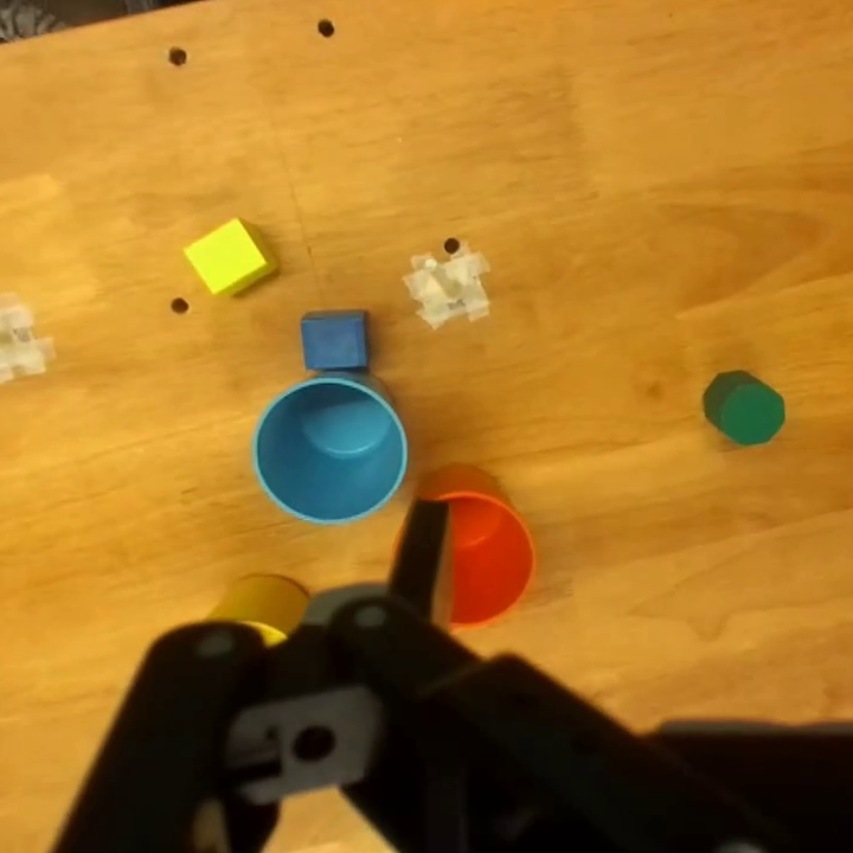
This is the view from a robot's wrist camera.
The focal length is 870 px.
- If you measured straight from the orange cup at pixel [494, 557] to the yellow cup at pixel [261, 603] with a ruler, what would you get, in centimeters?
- Around 13.7 cm.
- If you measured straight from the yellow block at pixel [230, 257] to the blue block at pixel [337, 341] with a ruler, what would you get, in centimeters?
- Around 7.1 cm.
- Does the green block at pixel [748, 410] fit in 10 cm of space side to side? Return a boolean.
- True
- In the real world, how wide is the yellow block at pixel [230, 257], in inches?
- 1.5 in wide.
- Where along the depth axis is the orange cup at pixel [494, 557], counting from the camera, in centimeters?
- Roughly 52.6 cm from the viewpoint.
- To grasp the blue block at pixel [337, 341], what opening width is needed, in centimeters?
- roughly 3.7 cm
